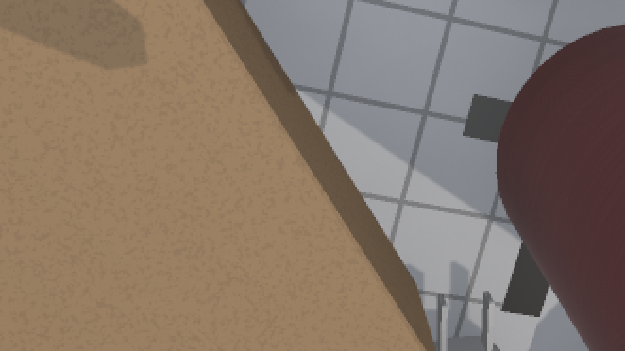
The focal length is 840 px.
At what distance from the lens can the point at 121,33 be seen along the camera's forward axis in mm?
160

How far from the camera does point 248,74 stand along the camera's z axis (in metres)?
0.164

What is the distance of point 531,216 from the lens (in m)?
0.191

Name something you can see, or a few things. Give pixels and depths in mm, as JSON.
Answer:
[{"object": "box", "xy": [106, 195], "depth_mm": 172}]

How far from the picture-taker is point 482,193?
0.226 meters

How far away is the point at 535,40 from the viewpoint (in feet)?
0.691

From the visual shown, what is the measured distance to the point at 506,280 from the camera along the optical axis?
0.236m
